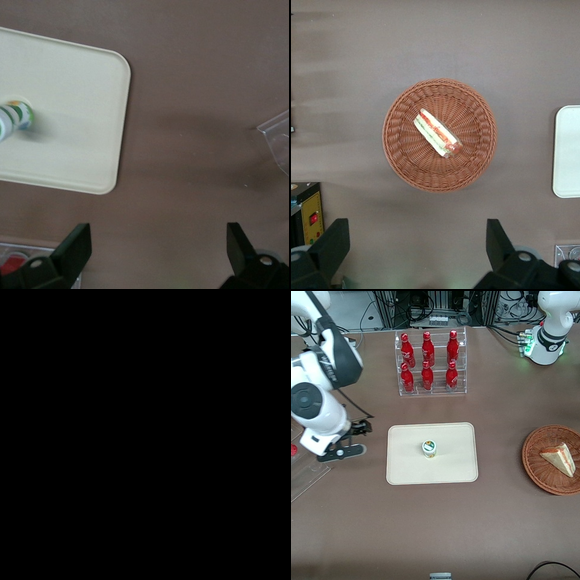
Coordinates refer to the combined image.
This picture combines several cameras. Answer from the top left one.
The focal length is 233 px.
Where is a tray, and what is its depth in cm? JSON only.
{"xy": [76, 115], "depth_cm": 41.3}
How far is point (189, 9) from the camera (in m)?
0.368
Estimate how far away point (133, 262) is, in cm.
52.8
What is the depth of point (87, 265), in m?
0.523
